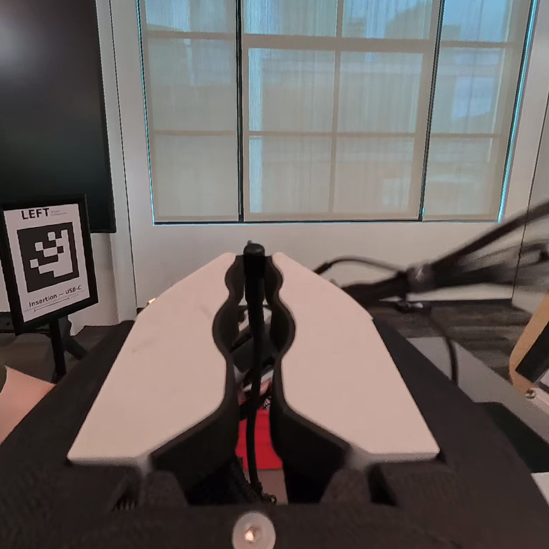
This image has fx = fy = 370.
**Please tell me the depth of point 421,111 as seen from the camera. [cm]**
307.4 cm.

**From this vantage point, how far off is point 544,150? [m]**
3.128 m.

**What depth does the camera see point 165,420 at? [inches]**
2.7 in.

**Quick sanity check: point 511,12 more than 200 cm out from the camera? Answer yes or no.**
Yes.

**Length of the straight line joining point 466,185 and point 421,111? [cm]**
74.6 cm.

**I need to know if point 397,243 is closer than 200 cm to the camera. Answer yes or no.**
No.

